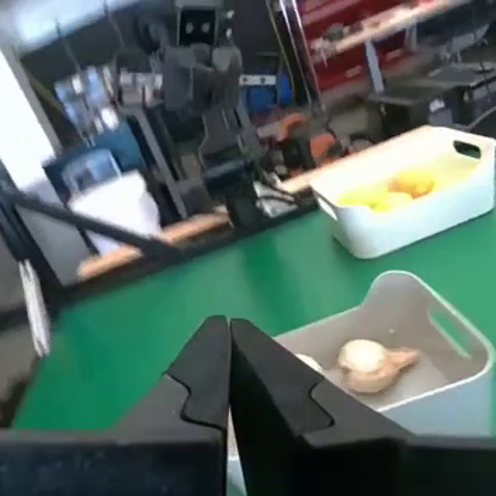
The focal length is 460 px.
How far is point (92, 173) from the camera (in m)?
2.73
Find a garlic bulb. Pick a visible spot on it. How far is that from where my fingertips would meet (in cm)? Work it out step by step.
Where the fingertips would meet: pixel (232, 334), depth ~ 10.9 cm
Garlic bulb: pixel (373, 364), depth ~ 36.7 cm
Ahead = object depth - fingertip depth = 36.7 - 10.9 = 25.8 cm
Right of the fingertips ~ 13.8 cm
Down from the fingertips ~ 6.9 cm
Distance = sqrt(ahead**2 + right**2 + down**2) = sqrt(25.8**2 + 13.8**2 + 6.9**2) = 30.1 cm
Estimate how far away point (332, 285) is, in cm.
54.9
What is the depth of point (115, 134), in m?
2.69
